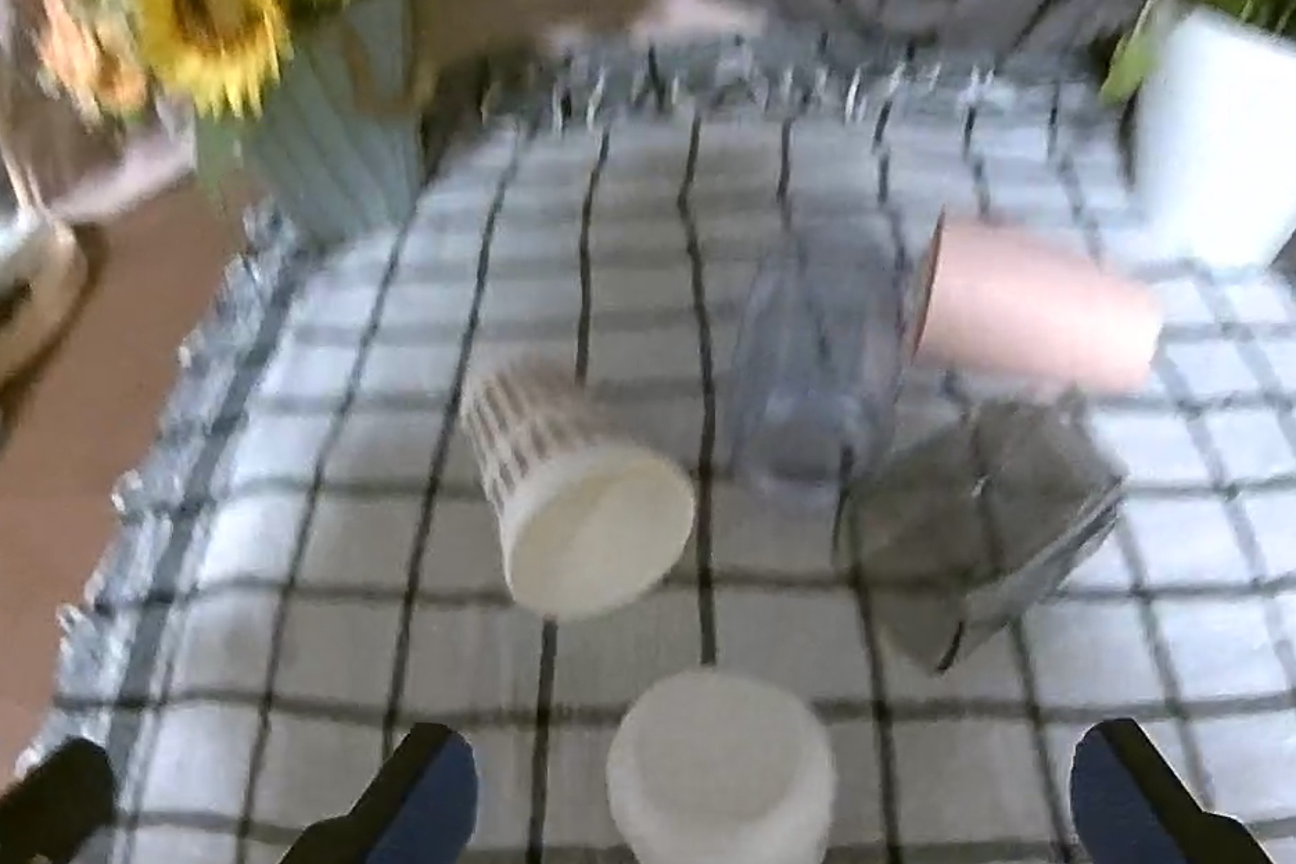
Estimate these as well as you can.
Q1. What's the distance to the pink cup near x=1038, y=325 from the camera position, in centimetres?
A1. 35.0 cm

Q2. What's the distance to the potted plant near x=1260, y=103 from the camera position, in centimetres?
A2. 36.1 cm

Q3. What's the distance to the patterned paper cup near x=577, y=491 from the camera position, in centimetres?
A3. 27.5 cm

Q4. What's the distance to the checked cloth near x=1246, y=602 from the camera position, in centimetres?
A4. 31.5 cm

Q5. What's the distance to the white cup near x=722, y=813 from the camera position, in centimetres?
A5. 21.2 cm

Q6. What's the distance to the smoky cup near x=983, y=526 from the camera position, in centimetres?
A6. 33.0 cm

